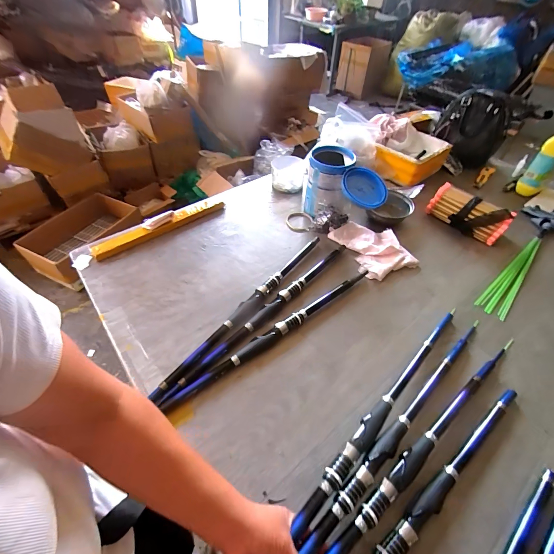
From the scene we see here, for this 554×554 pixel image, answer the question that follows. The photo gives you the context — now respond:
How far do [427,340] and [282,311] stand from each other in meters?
0.300

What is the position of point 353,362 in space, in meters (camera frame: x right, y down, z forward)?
(0.154, 0.171, 0.583)

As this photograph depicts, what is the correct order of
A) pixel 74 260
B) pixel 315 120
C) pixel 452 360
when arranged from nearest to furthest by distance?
pixel 452 360 < pixel 74 260 < pixel 315 120

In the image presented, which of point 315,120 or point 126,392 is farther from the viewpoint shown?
point 315,120

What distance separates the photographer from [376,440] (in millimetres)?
457

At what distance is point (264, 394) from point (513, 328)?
1.832 feet

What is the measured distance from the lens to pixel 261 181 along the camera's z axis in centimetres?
99.3

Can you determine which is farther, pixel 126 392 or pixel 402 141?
pixel 402 141

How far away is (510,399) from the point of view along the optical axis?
0.530 m

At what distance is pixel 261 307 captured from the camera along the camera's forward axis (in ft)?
2.098

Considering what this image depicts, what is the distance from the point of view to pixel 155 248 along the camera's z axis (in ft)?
2.558

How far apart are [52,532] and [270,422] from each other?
336 mm

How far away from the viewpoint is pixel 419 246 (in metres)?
0.816

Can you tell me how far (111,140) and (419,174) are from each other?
177.1 centimetres

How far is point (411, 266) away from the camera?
0.749 m

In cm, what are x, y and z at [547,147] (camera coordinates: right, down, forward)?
(81.5, -39.1, 87.5)

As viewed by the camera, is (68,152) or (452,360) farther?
(68,152)

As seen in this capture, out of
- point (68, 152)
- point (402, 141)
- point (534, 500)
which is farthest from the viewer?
point (68, 152)

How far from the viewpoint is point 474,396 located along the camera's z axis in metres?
0.529

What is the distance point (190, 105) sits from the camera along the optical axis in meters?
1.866

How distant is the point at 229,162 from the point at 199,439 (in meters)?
1.888

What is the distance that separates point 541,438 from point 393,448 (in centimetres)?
27.5

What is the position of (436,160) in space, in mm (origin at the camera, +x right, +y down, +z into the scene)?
(531, -387, 967)
